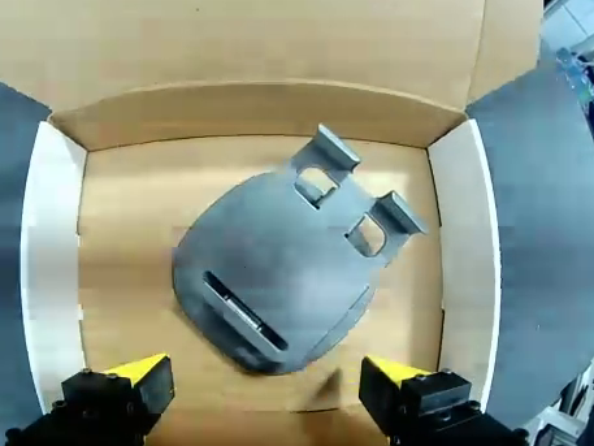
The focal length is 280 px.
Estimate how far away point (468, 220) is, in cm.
9.7
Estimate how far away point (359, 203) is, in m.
0.096
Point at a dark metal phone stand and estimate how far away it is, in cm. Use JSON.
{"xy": [278, 275], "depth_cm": 9.7}
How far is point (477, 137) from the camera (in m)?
0.083
